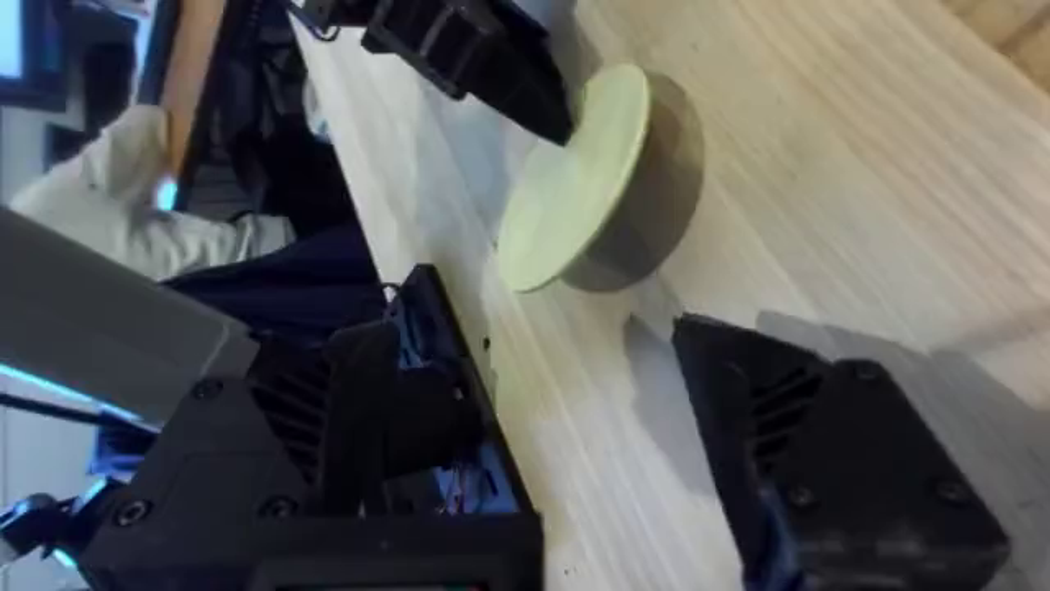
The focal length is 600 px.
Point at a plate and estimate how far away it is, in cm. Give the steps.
Position in the image: (573, 181)
Edges: (505, 282), (643, 74)
Apparent size = sqrt((643 - 505)**2 + (282 - 74)**2) = 250 px
Real size ~ 11.2 cm
Distance from the camera = focal length * real size / apparent size = 600 * 11.2 / 250 = 26.9 cm
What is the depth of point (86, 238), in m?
1.329
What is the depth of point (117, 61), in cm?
232.8
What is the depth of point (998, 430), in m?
0.180
